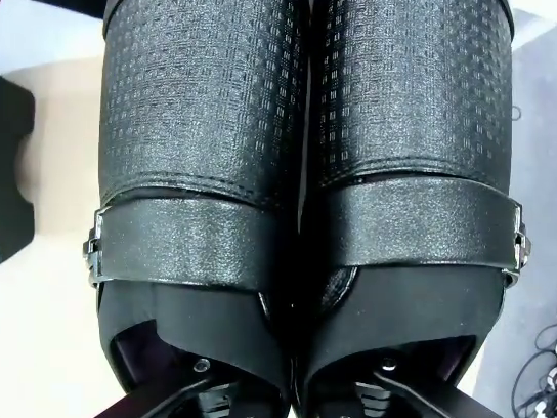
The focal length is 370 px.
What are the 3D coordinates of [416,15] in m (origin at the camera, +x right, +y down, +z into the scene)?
(0.040, -0.057, 0.094)

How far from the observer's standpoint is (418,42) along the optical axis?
9.5cm

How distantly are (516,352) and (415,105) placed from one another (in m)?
1.55

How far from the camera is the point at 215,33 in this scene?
0.329 ft

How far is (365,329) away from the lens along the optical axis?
95 mm

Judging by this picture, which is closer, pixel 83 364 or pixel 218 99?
pixel 218 99

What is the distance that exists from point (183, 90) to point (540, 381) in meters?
1.77

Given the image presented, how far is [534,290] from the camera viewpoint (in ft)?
3.83

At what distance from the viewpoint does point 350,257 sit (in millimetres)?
99

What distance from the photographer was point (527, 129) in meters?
1.12

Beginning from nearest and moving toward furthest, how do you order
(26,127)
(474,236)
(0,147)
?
(474,236) → (0,147) → (26,127)

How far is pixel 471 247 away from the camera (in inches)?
3.52

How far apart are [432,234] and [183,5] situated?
0.10 metres

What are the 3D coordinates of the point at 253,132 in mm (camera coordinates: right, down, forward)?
(-7, -22, 106)

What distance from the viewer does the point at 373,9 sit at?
9.9 cm

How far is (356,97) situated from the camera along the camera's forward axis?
0.342 ft

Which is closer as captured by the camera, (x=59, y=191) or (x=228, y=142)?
(x=228, y=142)

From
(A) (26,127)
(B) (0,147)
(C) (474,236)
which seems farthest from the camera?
(A) (26,127)

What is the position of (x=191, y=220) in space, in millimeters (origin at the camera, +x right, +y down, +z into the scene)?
(-23, 3, 98)

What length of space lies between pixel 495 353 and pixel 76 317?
1435 mm

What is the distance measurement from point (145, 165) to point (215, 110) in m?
0.03

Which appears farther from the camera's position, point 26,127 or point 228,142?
point 26,127
